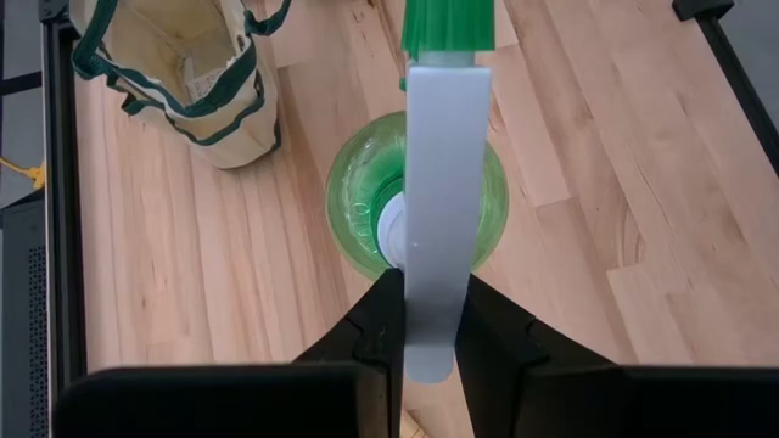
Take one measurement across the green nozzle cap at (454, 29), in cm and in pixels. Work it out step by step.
True size ≈ 1.5 cm
Opposite edges: (404, 29), (493, 29)
Size in pixels = 493 - 404 = 89 px
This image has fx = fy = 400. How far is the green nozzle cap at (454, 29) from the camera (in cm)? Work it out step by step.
Distance = focal length · true size / size in pixels = 400 · 1.5 / 89 = 6.7 cm
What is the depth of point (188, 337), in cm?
39.6
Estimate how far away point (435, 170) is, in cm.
7.4
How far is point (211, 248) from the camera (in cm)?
41.6
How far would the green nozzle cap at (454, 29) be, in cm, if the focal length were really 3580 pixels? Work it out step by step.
Distance = focal length · true size / size in pixels = 3580 · 1.5 / 89 = 60.3 cm
